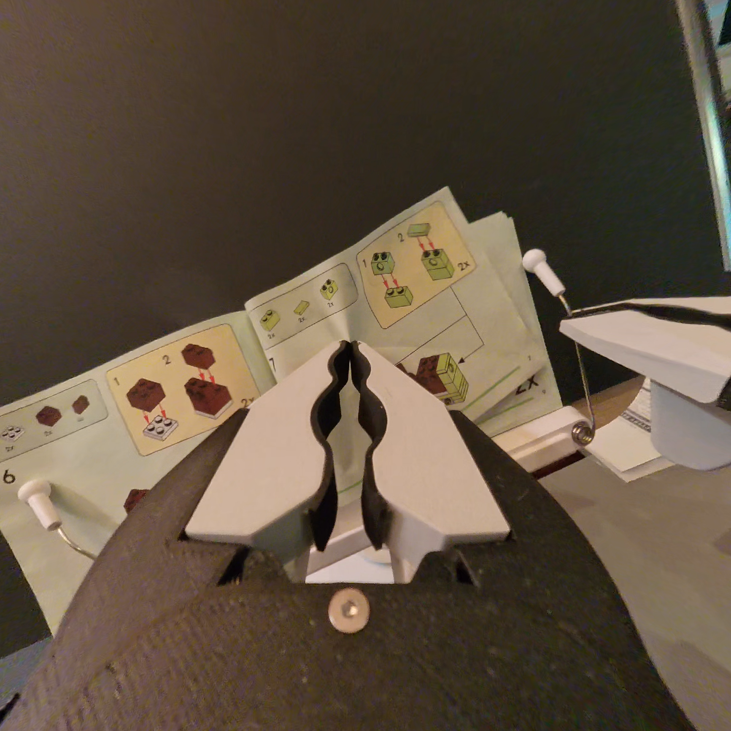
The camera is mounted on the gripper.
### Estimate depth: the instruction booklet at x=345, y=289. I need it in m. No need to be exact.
Approximately 0.16 m.

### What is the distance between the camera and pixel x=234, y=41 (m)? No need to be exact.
Close to 0.15 m.

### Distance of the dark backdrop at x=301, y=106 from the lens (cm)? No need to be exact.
Looks like 15 cm.

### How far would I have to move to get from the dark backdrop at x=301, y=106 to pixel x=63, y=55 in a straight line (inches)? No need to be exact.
About 4 in apart.

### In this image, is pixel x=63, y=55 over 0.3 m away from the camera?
No.

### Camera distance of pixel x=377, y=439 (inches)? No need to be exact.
4 in.

